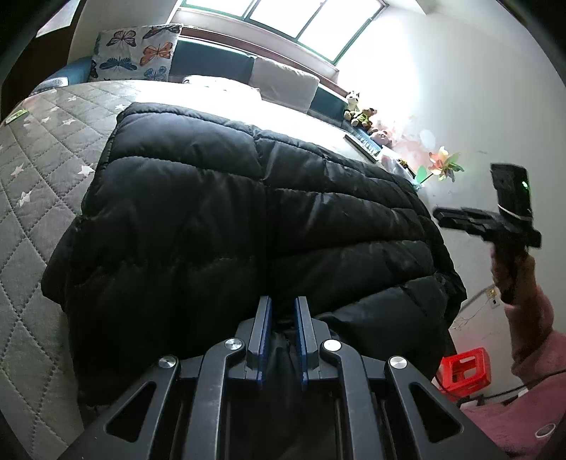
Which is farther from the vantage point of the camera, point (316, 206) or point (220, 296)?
point (316, 206)

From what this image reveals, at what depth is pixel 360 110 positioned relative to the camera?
2.153 metres

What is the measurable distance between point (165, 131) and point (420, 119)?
2440 millimetres

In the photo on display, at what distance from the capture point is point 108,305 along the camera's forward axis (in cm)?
6.4

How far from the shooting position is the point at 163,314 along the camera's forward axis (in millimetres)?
78

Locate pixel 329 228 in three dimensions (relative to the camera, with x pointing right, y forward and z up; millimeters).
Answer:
(30, 144, 11)

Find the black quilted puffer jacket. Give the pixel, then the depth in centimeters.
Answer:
(247, 226), 11.9 centimeters

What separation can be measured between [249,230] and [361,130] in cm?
241.9

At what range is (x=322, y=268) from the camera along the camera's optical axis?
13.3 cm

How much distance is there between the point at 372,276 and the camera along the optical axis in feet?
0.470

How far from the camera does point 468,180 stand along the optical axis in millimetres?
1327

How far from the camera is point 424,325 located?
12.9 cm

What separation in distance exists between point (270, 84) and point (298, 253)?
1.855m

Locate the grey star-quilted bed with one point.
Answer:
(32, 170)

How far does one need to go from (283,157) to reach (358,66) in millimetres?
3123

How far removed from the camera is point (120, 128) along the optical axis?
0.326 feet

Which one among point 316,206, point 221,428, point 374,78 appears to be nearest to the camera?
point 221,428

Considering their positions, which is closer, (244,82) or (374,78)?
(244,82)

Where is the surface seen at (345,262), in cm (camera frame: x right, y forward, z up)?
(4.0, 14.1, -1.2)
